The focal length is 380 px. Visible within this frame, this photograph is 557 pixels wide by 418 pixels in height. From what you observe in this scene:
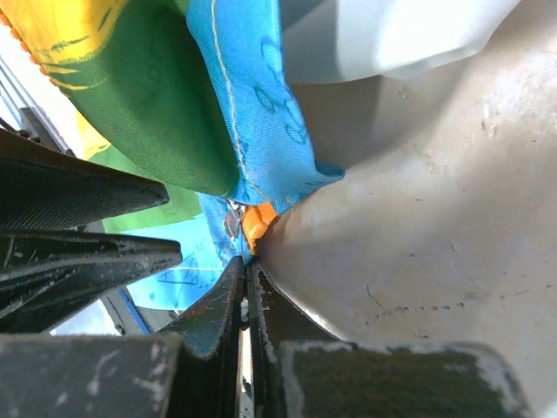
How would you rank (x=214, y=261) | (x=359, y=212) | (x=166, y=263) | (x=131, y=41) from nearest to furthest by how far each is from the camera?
(x=131, y=41)
(x=359, y=212)
(x=166, y=263)
(x=214, y=261)

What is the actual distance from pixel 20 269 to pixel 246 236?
6.8 centimetres

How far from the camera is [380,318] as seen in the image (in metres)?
0.109

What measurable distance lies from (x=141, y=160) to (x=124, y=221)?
0.095 metres

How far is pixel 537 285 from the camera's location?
0.077 m

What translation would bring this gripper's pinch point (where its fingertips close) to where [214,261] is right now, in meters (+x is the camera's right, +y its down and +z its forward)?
(-0.016, 0.002, 0.015)

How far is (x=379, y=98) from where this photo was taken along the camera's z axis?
0.308 ft

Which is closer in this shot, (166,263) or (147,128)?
(147,128)

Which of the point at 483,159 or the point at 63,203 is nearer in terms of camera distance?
the point at 483,159

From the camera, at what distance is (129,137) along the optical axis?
0.083 metres

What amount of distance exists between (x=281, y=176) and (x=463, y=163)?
0.131 ft

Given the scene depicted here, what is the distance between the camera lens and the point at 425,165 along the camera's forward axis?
0.089m

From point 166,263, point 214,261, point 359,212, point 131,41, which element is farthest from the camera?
point 214,261

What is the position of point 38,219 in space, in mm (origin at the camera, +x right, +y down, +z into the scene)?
(-82, 3, 124)

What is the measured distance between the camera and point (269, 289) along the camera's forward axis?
107 mm

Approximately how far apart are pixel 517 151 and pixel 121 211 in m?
0.123

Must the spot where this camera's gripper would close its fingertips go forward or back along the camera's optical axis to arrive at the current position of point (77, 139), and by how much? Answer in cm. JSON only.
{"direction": "forward", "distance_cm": 15.1}

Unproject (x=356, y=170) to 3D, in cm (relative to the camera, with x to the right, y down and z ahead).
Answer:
(2.1, -1.1, 10.4)

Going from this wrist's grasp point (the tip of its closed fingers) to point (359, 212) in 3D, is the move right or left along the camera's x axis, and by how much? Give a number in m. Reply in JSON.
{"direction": "right", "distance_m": 0.035}

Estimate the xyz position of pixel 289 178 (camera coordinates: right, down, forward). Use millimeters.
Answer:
(2, -7, 91)

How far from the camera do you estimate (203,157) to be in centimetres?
9.2

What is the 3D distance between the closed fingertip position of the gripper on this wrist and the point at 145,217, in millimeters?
57

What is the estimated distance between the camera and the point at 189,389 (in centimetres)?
3.8

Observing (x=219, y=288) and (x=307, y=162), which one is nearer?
(x=307, y=162)

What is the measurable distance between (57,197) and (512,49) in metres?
0.127

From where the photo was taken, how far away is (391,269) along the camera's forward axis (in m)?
0.103
